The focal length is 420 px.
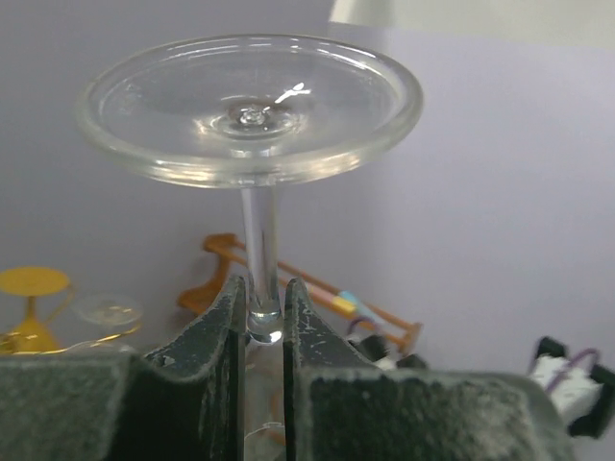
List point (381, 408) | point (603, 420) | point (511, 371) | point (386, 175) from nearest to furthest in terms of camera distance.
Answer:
point (381, 408) → point (603, 420) → point (511, 371) → point (386, 175)

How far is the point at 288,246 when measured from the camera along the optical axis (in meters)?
1.14

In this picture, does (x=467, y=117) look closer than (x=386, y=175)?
Yes

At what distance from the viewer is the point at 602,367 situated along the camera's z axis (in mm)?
491

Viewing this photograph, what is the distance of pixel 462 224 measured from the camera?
86.9cm

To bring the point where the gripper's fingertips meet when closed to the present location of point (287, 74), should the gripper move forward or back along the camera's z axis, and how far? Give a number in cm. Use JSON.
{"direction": "back", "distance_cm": 4.3}

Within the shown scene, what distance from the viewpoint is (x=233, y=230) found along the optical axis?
1067 millimetres

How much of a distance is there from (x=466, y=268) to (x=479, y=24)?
1.677 feet

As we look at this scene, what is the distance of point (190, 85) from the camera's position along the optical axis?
0.10 meters

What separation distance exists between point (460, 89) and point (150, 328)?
2.891 ft

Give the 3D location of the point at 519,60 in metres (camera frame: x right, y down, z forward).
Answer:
(0.406, -0.328, 0.811)

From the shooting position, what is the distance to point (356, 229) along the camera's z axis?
3.333 ft

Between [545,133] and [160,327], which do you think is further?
[160,327]

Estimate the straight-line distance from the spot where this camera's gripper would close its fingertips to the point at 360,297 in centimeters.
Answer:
88.3

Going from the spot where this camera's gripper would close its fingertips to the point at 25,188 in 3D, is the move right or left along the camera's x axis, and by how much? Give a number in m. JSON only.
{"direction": "left", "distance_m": 0.458}

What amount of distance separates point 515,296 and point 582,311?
4.29 inches

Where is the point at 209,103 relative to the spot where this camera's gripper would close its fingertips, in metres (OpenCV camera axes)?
(-0.010, -0.049, -0.051)

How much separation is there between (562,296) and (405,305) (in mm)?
305

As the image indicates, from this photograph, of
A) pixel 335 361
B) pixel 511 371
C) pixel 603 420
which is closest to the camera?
pixel 335 361

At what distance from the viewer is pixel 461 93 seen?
0.87 m

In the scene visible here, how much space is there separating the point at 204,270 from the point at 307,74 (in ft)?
3.23

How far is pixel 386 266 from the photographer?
968mm

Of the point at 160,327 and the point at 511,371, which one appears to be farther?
the point at 160,327

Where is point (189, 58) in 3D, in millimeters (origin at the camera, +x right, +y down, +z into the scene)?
(-31, -45, 107)

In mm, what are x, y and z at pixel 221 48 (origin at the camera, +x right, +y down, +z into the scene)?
(-23, -49, 110)

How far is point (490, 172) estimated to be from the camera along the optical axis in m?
0.84

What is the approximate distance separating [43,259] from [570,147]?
3.202 feet
